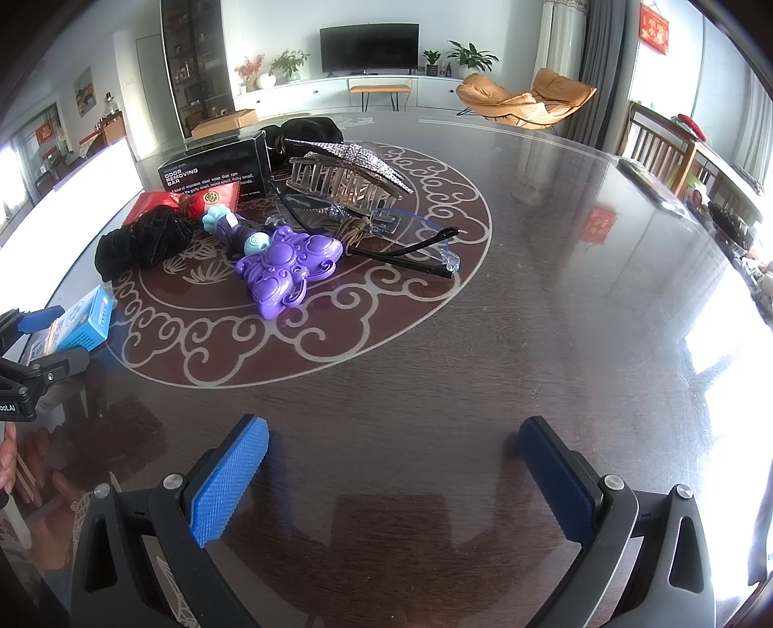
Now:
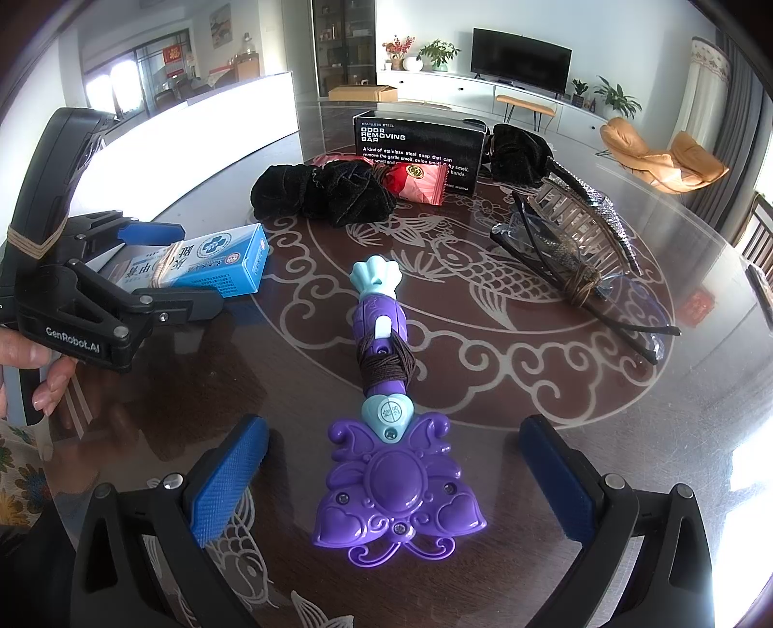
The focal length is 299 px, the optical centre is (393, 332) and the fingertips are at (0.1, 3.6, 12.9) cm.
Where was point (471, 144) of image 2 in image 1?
[247, 153]
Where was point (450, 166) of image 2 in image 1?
[239, 178]
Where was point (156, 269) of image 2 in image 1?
[44, 345]
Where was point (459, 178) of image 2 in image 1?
[250, 186]
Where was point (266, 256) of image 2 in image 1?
[111, 309]
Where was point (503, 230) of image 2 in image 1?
[273, 219]
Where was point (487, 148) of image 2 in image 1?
[278, 148]
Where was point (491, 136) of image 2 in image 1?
[274, 137]
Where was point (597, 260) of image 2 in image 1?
[367, 203]
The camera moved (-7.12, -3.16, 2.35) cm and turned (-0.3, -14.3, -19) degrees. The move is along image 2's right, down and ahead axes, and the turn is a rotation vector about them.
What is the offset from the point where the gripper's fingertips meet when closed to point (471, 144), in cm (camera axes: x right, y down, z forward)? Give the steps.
In image 1: (247, 153)
Lens distortion: too large to triangulate
Depth: about 17.7 cm
Right of the camera: about 5.6 cm
Down from the camera: about -13.5 cm
From the fingertips = (right, down, depth) - fingertips = (5.6, -13.5, 17.7) - (0.1, 3.6, 12.9) = (5.5, -17.1, 4.8) cm
Between the fingers? no
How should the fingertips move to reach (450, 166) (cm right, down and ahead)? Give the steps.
In image 1: (239, 178)
Lens distortion: too large to triangulate
Depth: about 19.6 cm
Right of the camera: about 4.4 cm
Down from the camera: about -12.5 cm
From the fingertips = (right, down, depth) - fingertips = (4.4, -12.5, 19.6) - (0.1, 3.6, 12.9) = (4.3, -16.1, 6.7) cm
Between the fingers? no
